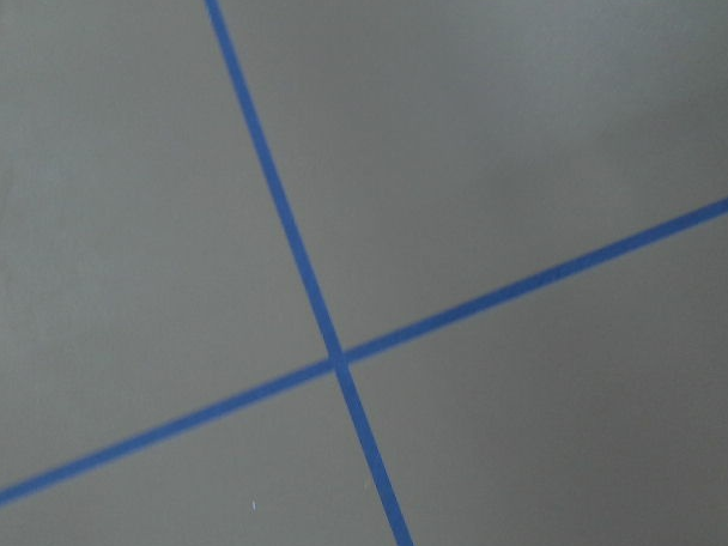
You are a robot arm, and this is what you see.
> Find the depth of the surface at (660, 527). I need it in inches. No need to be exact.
Around 14 in.
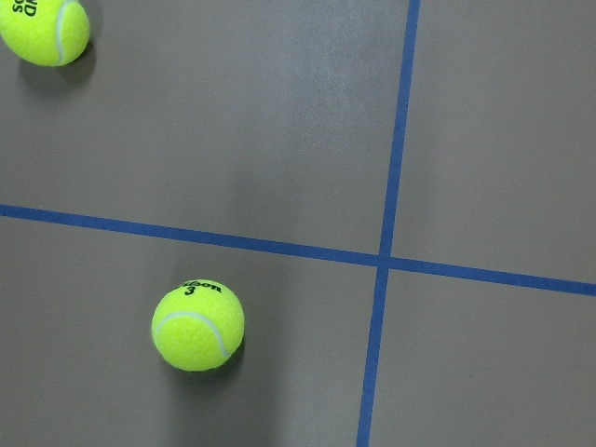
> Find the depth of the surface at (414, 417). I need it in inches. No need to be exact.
Around 14 in.
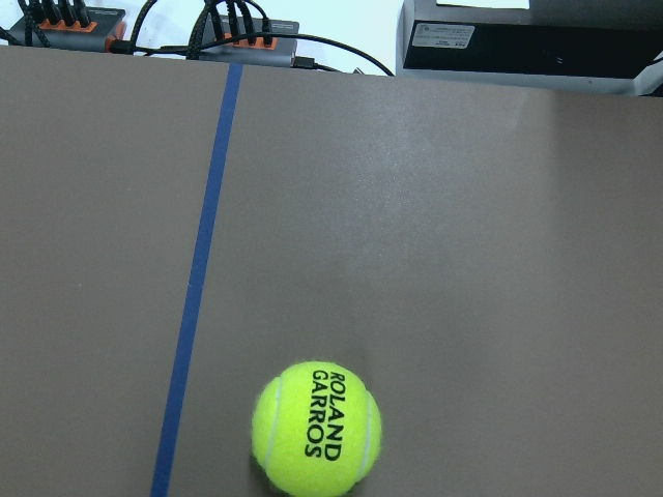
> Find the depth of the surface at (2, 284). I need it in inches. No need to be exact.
Around 12 in.
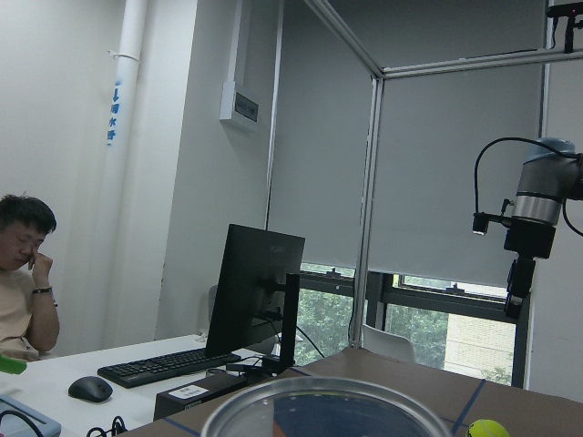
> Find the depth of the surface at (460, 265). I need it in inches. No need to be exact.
Around 98 in.
